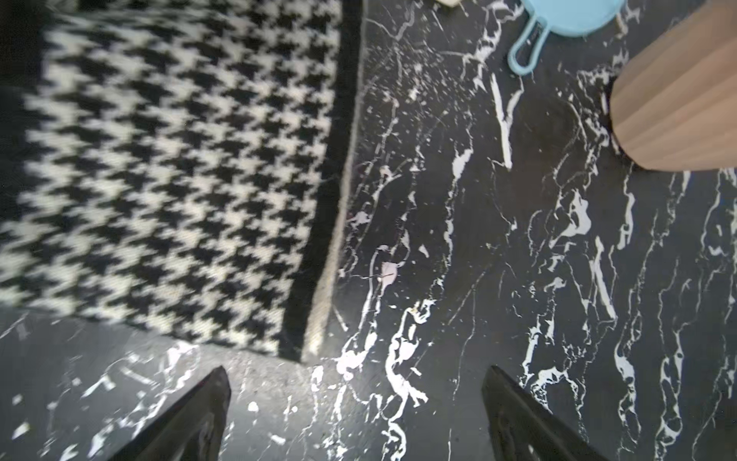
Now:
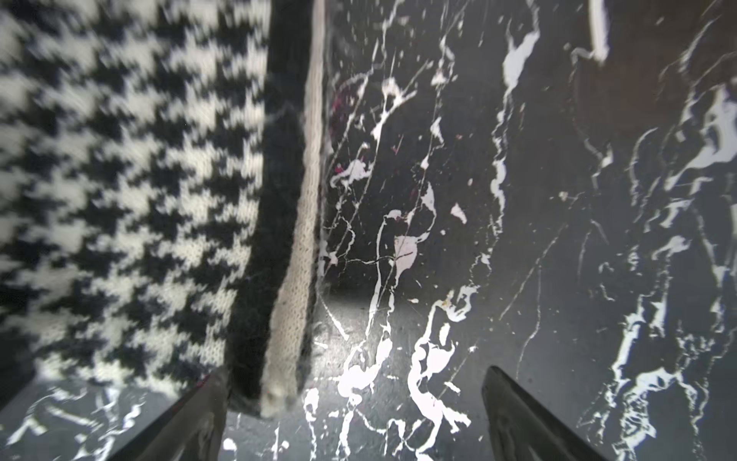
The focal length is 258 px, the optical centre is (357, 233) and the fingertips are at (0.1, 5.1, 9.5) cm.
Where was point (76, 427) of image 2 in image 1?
[139, 385]
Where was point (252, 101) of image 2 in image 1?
[313, 170]
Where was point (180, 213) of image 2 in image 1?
[261, 229]
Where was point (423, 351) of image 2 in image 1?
[397, 343]
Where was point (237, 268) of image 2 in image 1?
[293, 266]
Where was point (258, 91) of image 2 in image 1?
[318, 165]
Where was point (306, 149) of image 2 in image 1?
[340, 200]
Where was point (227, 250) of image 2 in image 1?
[287, 255]
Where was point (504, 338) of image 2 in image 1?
[451, 338]
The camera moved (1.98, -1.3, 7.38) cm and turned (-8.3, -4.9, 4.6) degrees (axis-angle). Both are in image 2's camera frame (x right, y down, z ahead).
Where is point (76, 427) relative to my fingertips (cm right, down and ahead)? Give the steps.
In image 1: (139, 385)
Lens distortion: small
With the camera's turn undone = (139, 385) rotated by (8.3, 4.9, -4.6) degrees = (197, 345)
Disparity in x = 197 - 76 = 121 px
Pixels from centre = 197 - 357 = -160 px
Depth = (focal length * move right - pixels from centre * move ahead) / disparity = (258 * 1.98 - (-160) * 7.38) / 121 = (510.84 - (-1180.8)) / 121 = 1691.64 / 121 = 14.0 cm
Right of the camera ≈ -15.3 cm
Down from the camera ≈ 9.9 cm
Offset = (right, down, depth) - fingertips = (-15.3, 9.9, 14.0) - (0.1, 5.1, 9.5) = (-15.4, 4.8, 4.5) cm
If I closed now, would that point be between the fingertips? no
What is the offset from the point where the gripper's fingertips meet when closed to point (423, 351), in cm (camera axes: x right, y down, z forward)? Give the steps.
In image 1: (397, 343)
Lens distortion: small
With the camera's turn undone = (397, 343) rotated by (8.3, 4.9, -4.6) degrees = (424, 298)
Disparity in y = 298 - 351 = -53 px
Pixels from centre = 298 - 233 = 65 px
Depth = (focal length * move down - pixels from centre * move ahead) / disparity = (258 * (-1.3) - 65 * 7.38) / (-53) = (-335.4 - 479.7) / (-53) = -815.1 / (-53) = 15.4 cm
Right of the camera ≈ 3.9 cm
Down from the camera ≈ 6.5 cm
Offset = (right, down, depth) - fingertips = (3.9, 6.5, 15.4) - (0.1, 5.1, 9.5) = (3.8, 1.4, 5.9) cm
If I closed now, would that point be between the fingertips? no
